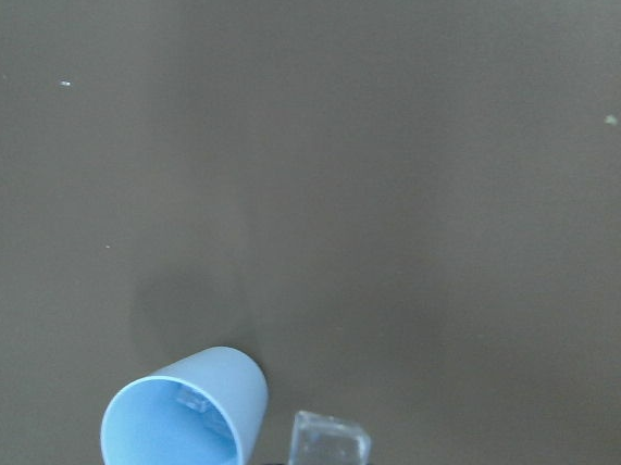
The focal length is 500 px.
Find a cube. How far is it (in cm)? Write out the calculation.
Location: (327, 450)
Opposite edges: (291, 446), (368, 458)
Span in pixels = sqrt((368 - 291)**2 + (458 - 446)**2) = 78 px
Real span ~ 2.5 cm
Depth = focal length * real span / span in pixels = 500 * 2.5 / 78 = 16.0 cm
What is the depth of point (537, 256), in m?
0.28
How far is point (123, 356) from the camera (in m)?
0.35
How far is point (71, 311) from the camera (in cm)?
35.9
